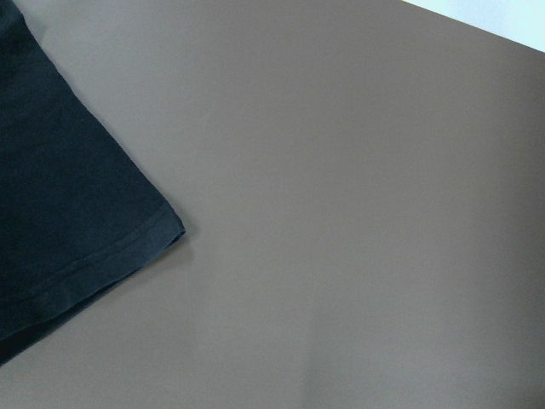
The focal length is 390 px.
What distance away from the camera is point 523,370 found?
0.942ft

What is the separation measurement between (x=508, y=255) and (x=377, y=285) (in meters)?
0.120

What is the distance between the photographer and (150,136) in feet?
0.968

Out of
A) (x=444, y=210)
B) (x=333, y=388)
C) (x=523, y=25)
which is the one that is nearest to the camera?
(x=333, y=388)

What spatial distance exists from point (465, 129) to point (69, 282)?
0.340m

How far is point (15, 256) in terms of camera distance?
0.243 meters

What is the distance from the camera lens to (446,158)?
341 mm

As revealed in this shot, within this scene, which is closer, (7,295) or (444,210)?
(7,295)

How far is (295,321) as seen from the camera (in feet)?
0.877

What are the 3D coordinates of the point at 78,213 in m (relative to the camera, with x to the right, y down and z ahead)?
(-0.129, 0.007, 0.260)

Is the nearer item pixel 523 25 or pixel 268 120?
pixel 268 120

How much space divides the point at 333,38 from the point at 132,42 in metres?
0.176

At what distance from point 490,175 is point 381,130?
0.104m

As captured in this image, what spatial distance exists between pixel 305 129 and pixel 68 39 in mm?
199

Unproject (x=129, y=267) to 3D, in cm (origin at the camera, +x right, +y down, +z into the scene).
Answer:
(-9.3, 4.2, 25.4)

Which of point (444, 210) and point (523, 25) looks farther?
point (523, 25)

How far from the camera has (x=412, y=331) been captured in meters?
0.281

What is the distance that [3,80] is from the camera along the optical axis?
28.0 centimetres

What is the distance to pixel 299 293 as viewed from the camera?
0.275 metres

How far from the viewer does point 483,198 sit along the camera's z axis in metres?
0.334

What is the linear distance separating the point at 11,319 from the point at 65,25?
0.735 feet

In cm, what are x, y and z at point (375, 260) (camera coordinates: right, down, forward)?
(7.7, 4.3, 29.5)

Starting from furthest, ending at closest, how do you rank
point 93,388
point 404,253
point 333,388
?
point 404,253
point 333,388
point 93,388
